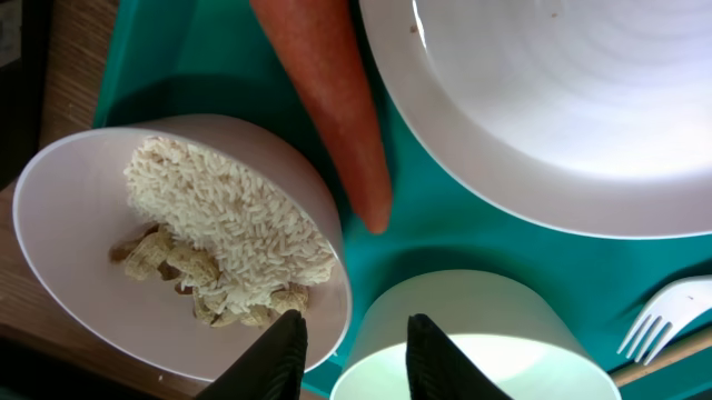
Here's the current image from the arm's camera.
To push the plate at (557, 111) off the nearer of the photo's left and right edges, which side of it do I poke, left or right?
=> left
In an upside-down mirrored copy of this picture, flipped only top to bottom, which half holds the part of the plate at (557, 111): right or left?
=> right
